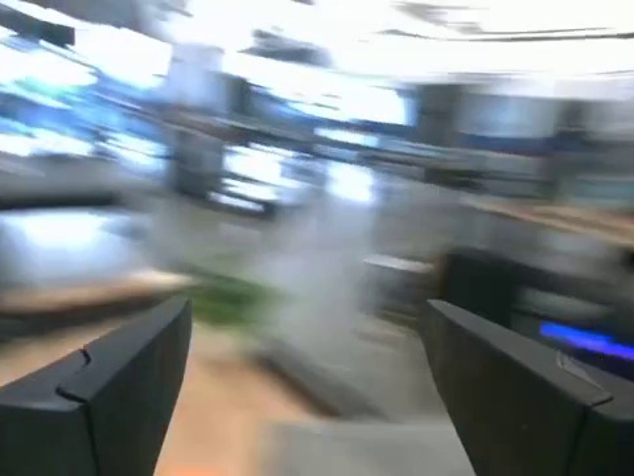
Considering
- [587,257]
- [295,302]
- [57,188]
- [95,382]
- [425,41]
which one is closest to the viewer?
[95,382]

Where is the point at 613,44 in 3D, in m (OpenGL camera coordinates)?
(1.817, 1.193, -2.824)

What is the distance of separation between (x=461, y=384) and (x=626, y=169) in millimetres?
3164

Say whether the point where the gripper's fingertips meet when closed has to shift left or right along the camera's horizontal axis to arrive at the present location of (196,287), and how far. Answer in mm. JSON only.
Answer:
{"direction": "left", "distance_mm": 177}

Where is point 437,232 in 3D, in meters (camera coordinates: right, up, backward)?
(0.855, 0.041, -3.171)

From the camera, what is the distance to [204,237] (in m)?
3.632

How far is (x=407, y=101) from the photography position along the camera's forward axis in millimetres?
3338

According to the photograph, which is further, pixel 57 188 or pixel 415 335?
pixel 415 335

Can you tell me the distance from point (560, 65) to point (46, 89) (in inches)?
129.68

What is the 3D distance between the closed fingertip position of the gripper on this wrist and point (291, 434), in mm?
254

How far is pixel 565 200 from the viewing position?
2.802m

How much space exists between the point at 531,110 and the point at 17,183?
117.92 inches

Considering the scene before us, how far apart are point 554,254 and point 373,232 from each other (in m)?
1.254

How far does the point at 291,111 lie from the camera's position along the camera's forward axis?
357.6 centimetres

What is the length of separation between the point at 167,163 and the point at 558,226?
2734mm

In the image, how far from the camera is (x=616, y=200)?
8.769 ft

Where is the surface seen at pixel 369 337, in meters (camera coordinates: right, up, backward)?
(0.312, -0.613, -2.668)

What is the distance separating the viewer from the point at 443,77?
3.239 metres

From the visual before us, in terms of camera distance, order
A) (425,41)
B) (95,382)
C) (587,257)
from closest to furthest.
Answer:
1. (95,382)
2. (587,257)
3. (425,41)

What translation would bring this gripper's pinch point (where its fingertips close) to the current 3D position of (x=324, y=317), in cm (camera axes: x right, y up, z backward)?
(4.0, -50.8, -273.4)

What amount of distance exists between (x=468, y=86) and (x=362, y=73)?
31.46 inches

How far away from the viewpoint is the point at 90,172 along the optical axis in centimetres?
122.0

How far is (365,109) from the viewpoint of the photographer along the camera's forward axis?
136.26 inches

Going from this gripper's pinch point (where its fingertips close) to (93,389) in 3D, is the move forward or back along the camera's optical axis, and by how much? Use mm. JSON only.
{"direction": "back", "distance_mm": 52}

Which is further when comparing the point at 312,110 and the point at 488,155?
the point at 312,110

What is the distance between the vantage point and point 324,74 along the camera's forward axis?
3.486 metres

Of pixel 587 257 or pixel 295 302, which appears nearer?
pixel 587 257
